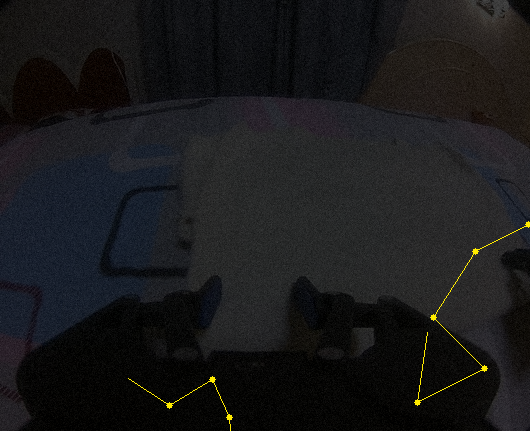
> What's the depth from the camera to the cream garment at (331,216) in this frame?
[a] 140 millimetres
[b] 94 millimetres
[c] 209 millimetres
c
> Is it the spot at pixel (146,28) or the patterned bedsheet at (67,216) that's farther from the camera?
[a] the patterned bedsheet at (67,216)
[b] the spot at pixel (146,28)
b
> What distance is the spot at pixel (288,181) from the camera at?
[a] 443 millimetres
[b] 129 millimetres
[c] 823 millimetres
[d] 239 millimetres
d
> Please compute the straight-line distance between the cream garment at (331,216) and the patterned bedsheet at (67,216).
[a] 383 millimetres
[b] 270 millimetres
b
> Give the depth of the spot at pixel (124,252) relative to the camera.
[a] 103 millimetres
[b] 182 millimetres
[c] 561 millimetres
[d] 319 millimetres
b
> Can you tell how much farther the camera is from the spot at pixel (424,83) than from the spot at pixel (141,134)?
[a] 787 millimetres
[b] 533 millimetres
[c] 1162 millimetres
a
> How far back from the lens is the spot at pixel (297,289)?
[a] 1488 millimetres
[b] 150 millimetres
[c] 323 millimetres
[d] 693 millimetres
b
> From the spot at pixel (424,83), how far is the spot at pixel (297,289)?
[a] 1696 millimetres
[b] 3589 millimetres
a
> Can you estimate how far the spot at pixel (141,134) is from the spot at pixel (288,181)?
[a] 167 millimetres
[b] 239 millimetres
b
